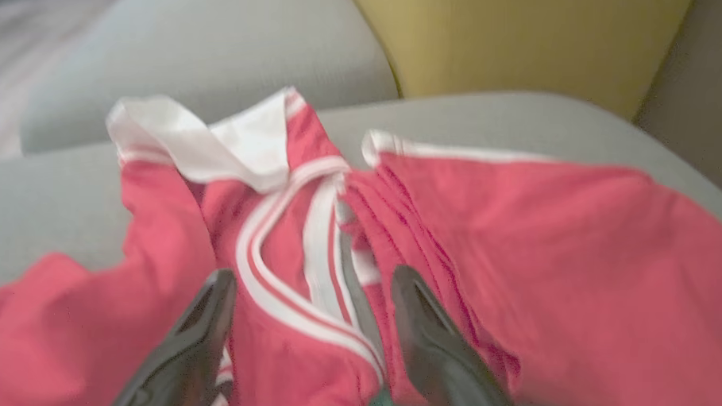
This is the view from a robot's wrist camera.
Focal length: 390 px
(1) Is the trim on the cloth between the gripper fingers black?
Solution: No, it's mostly white
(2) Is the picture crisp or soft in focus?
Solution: Soft and slightly blurry
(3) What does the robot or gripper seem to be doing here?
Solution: Handling or picking up clothing
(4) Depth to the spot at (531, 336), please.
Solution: Close to 14.2 cm.
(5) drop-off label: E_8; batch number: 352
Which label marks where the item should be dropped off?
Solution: E_8
